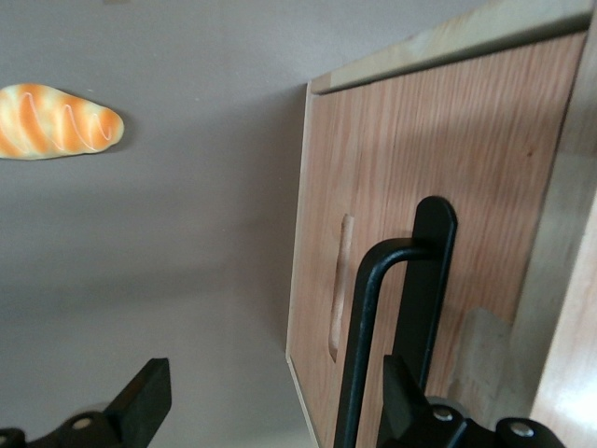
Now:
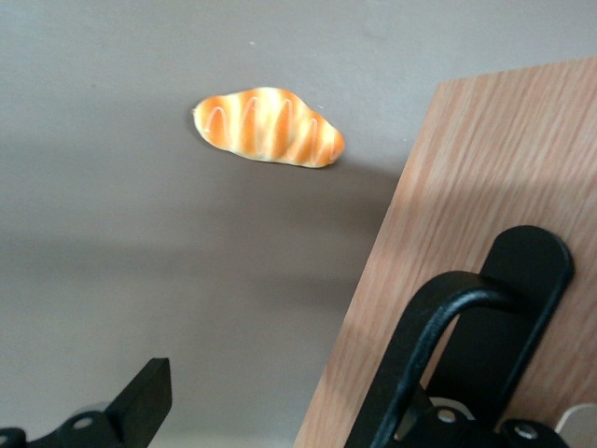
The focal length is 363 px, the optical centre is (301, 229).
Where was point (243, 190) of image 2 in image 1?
[45, 191]
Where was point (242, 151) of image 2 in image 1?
[7, 154]
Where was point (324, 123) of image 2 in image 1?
[85, 106]
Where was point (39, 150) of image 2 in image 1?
out of view
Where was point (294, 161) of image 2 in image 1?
[68, 150]
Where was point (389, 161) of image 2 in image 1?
[192, 123]
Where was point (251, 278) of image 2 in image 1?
[90, 271]
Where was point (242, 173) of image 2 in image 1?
[37, 174]
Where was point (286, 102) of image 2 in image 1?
[26, 95]
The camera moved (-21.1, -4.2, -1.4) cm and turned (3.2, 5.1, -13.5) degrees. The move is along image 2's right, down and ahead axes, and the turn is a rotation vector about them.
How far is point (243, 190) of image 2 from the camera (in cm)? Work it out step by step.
Same point in image 1: (45, 191)
Lens distortion: small
Corrected for the turn = (45, 191) rotated by (-3.2, -5.1, 13.5) degrees = (11, 143)
Disparity in x = 11 - 243 = -232 px
Pixels from centre = 11 - 301 = -290 px
Depth = (focal length * move right - pixels from centre * move ahead) / disparity = (363 * (-21.1) - (-290) * (-1.4)) / (-232) = (-7659.3 - 406) / (-232) = -8065.3 / (-232) = 34.8 cm
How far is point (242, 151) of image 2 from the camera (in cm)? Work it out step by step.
Same point in image 1: (7, 154)
Lens distortion: small
Corrected for the turn = (7, 154) rotated by (-3.2, -5.1, 13.5) degrees = (-19, 95)
Disparity in x = -19 - 242 = -261 px
Pixels from centre = -19 - 301 = -320 px
Depth = (focal length * move right - pixels from centre * move ahead) / disparity = (363 * (-21.1) - (-320) * (-1.4)) / (-261) = (-7659.3 - 448) / (-261) = -8107.3 / (-261) = 31.1 cm
